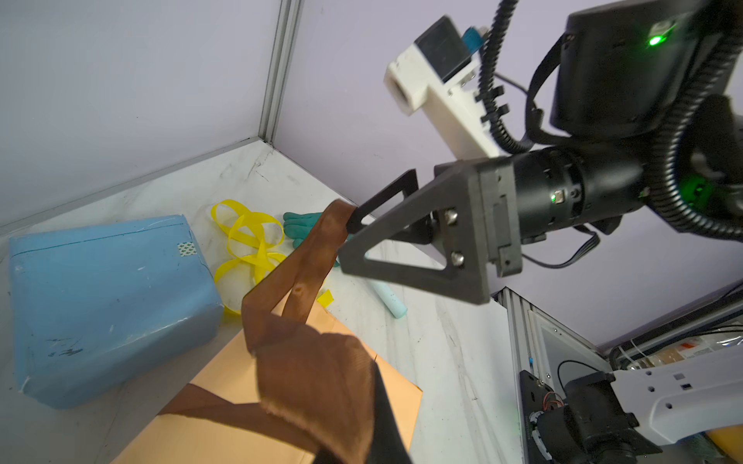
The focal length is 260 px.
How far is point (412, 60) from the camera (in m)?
0.160
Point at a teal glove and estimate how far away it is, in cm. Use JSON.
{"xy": [298, 223], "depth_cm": 46.7}
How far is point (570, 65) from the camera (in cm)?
15.1
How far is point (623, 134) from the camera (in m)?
0.150
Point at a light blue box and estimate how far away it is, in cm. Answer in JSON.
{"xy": [117, 302], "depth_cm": 23.3}
